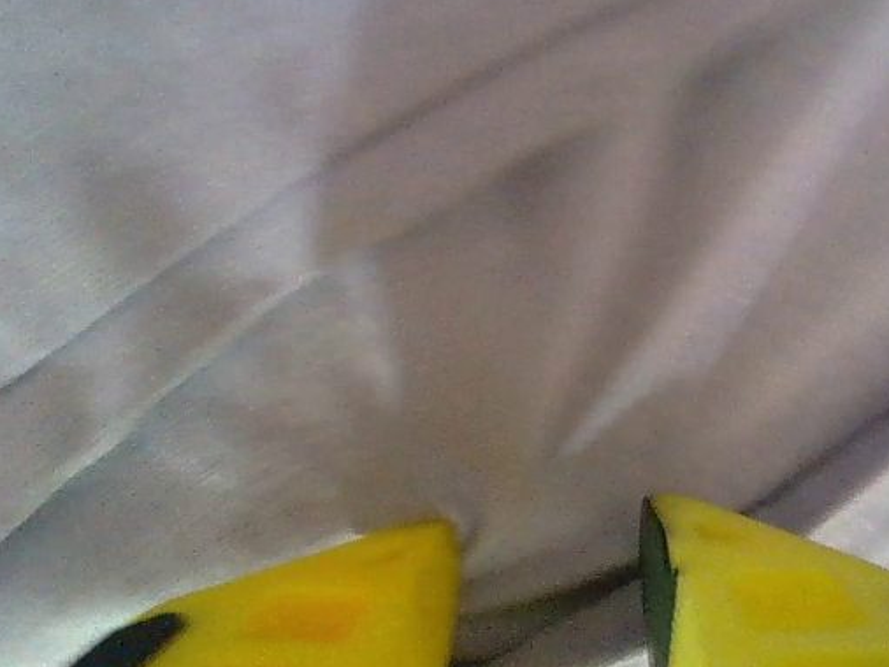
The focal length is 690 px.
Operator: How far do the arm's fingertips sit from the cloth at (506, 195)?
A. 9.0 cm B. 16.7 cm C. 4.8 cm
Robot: C
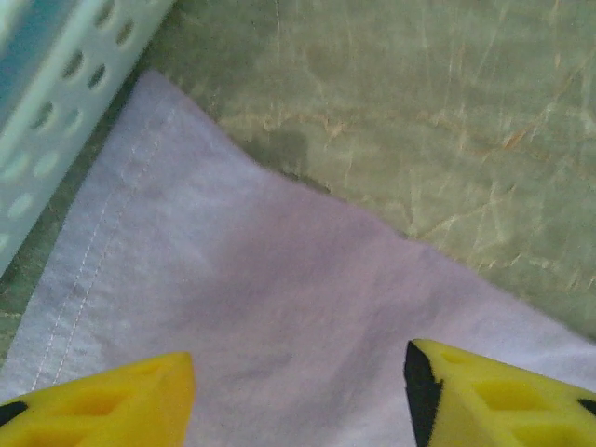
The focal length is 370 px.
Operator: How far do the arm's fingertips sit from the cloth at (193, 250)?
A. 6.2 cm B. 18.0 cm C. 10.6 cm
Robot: A
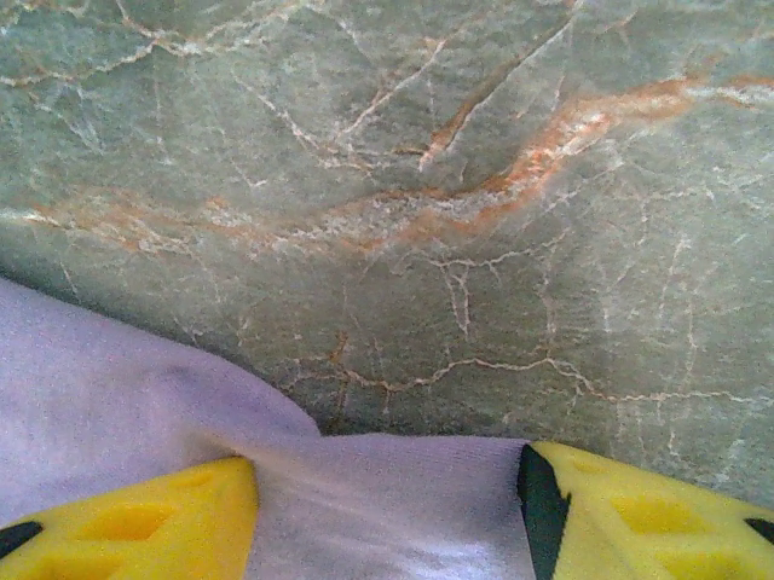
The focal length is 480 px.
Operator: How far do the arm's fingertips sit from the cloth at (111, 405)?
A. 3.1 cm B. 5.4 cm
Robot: B
